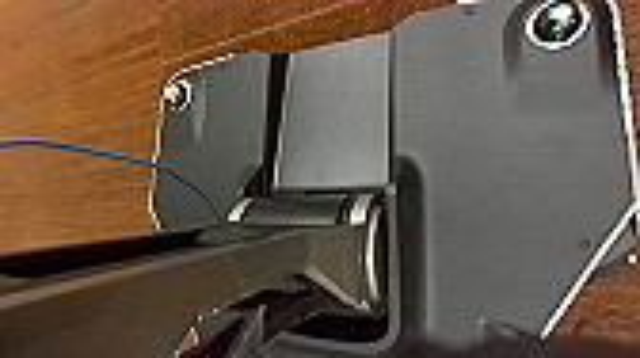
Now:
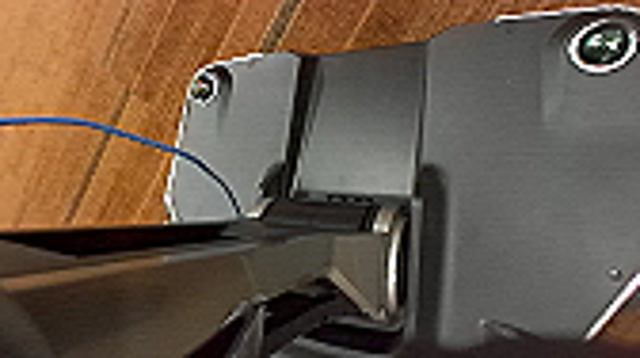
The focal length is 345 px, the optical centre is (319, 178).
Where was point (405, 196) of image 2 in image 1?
[381, 184]
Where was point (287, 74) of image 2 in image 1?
[259, 74]
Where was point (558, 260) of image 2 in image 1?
[530, 235]
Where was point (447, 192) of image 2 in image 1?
[421, 178]
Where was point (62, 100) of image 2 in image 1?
[39, 118]
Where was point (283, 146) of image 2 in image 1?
[260, 146]
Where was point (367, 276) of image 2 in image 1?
[345, 268]
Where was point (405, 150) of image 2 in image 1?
[379, 139]
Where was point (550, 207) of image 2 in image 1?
[519, 184]
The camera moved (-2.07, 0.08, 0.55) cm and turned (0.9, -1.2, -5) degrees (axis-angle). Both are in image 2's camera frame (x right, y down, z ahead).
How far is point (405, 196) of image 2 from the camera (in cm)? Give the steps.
In image 1: (381, 184)
Lens distortion: small
With the camera's turn undone = (381, 184) rotated by (-0.9, 1.2, 5) degrees = (388, 195)
Shift in x = 388 − 405 = -17 px
Pixels from centre = 388 − 319 = 69 px
Depth = (focal length × move right − pixels from centre × move ahead) ÷ shift = (345 × (-2.07) − 69 × 0.55) ÷ (-17) = (-714.15 − 37.95) ÷ (-17) = -752.1 ÷ (-17) = 44.2 cm
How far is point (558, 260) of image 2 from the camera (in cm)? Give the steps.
In image 1: (530, 235)
Lens distortion: small
With the camera's turn undone = (530, 235) rotated by (-0.9, 1.2, 5) degrees = (535, 260)
Shift in x = 535 − 558 = -23 px
Pixels from centre = 535 − 319 = 216 px
Depth = (focal length × move right − pixels from centre × move ahead) ÷ shift = (345 × (-2.07) − 216 × 0.55) ÷ (-23) = (-714.15 − 118.8) ÷ (-23) = -832.95 ÷ (-23) = 36.2 cm
